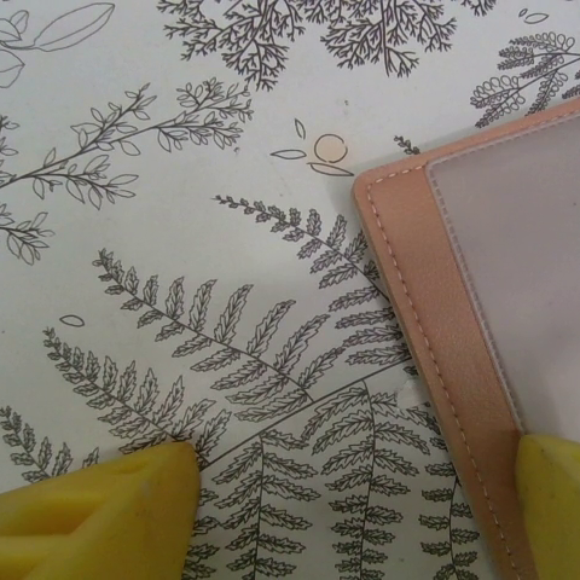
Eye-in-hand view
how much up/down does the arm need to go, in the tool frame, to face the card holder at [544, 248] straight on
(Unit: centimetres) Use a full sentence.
For the arm to point straight at the card holder, its up/down shift in the gripper's own frame is 3.5 cm up.
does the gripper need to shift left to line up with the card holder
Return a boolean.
false
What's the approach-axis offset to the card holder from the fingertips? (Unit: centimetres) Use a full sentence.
Ignoring sideways offset, the card holder is ahead of the fingertips along the gripper's pointing direction by 2.9 cm.
